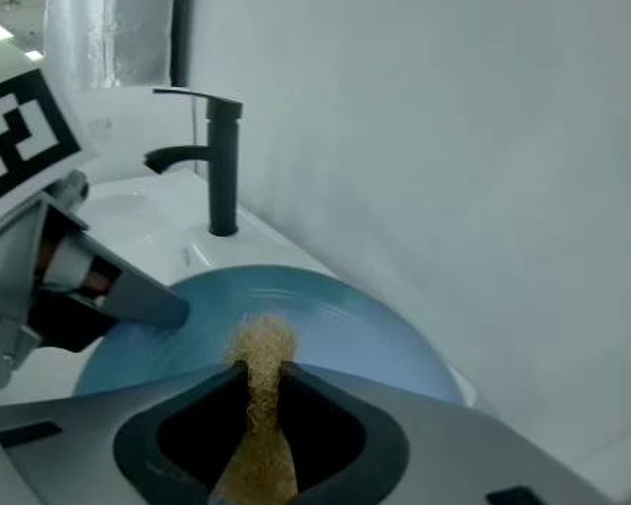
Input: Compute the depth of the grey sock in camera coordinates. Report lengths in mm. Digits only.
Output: No grey sock in this image
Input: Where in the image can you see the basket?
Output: Not in the image
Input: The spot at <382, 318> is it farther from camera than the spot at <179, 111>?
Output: No
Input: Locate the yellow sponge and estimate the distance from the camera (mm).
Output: <264, 354>, 100 mm
